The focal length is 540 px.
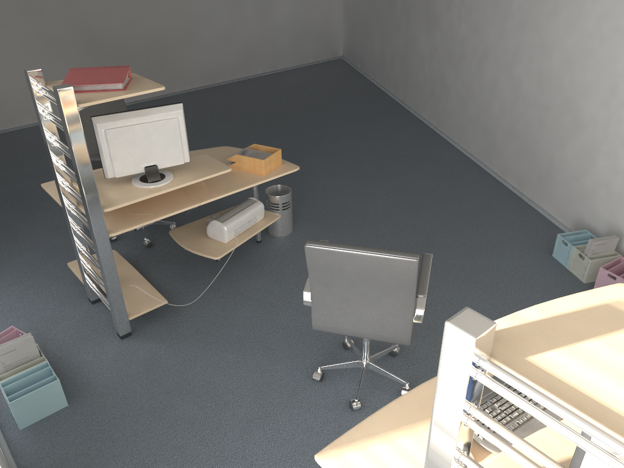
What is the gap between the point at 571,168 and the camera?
4275 mm

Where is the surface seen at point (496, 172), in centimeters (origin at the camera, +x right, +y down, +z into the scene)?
(182, -61, 534)

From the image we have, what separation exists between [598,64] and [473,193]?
1.54m

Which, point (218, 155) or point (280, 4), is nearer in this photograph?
point (218, 155)

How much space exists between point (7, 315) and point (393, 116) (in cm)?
501

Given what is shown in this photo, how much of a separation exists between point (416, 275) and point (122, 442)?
5.55 feet

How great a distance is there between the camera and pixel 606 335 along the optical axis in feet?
3.82

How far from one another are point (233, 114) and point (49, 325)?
424 centimetres

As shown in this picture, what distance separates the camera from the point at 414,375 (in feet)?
10.1

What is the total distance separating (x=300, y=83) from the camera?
836 cm

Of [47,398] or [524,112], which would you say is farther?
[524,112]

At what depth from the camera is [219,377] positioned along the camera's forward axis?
307 cm

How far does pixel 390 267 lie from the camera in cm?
227

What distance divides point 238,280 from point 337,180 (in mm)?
1832

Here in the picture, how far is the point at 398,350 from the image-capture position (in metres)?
3.18

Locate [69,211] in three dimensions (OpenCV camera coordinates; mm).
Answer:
(-1482, -140, 3307)

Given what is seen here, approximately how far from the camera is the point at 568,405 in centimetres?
100

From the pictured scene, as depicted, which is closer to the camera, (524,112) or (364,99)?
(524,112)

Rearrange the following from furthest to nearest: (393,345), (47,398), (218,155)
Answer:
(218,155)
(393,345)
(47,398)

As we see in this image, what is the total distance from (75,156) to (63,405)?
132 centimetres

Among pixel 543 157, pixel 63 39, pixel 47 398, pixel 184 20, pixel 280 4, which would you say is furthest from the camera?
pixel 280 4

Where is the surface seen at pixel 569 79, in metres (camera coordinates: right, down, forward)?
(1.98, -1.19, 4.16)

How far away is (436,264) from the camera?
4.02 metres
